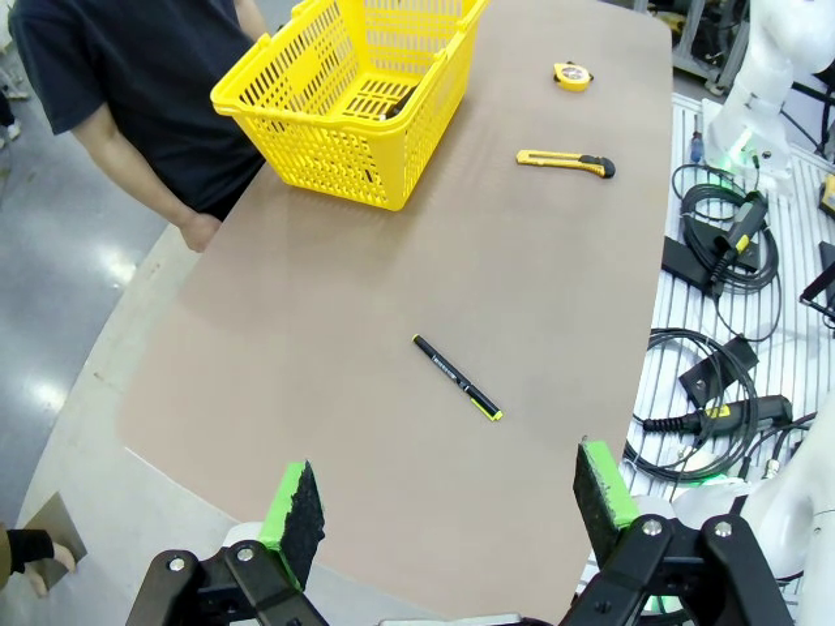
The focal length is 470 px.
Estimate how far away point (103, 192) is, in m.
2.020
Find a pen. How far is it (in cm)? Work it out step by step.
Location: (445, 365)
Opposite edges: (416, 335), (499, 418)
Apparent span = √((499 - 416)² + (418 - 335)²) = 117 px
Actual span ≈ 13.2 cm
Depth = focal length · actual span / apparent span = 470 · 13.2 / 117 = 53.0 cm
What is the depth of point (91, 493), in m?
1.324
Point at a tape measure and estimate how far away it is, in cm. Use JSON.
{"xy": [572, 77], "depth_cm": 70.0}
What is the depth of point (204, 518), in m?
1.281
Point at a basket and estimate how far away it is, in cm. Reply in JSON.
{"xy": [315, 94], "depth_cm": 65.5}
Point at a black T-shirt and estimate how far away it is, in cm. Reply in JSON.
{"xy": [146, 58], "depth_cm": 56.2}
